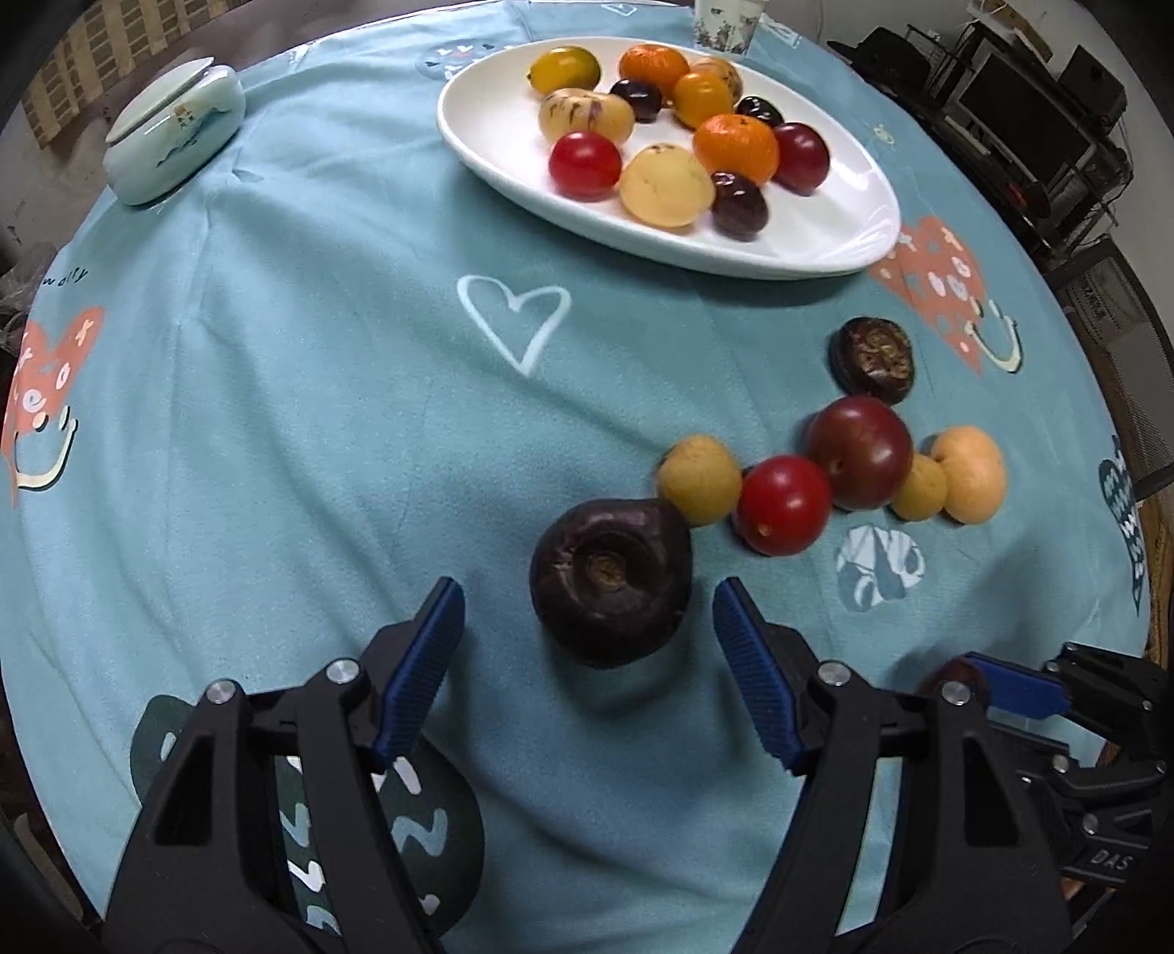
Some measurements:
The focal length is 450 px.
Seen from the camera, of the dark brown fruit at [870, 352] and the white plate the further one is the white plate.
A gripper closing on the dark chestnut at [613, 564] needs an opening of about 1.7 inches.
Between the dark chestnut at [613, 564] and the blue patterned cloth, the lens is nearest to the dark chestnut.
